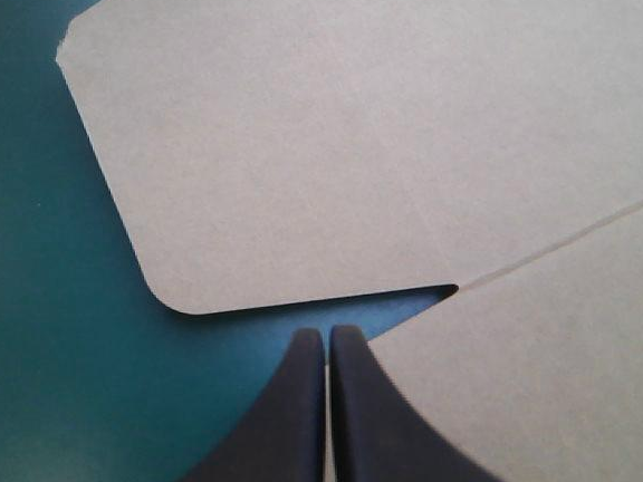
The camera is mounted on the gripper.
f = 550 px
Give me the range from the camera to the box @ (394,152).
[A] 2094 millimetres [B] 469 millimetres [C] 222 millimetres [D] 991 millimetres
C
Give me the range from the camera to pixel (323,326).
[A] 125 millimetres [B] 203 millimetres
B
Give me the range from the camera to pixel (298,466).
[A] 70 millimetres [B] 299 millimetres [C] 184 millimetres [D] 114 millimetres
A
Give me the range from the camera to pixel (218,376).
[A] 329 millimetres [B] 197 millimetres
B
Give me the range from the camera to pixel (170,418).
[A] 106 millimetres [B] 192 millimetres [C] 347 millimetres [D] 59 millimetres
B
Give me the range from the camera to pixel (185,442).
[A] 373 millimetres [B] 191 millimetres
B
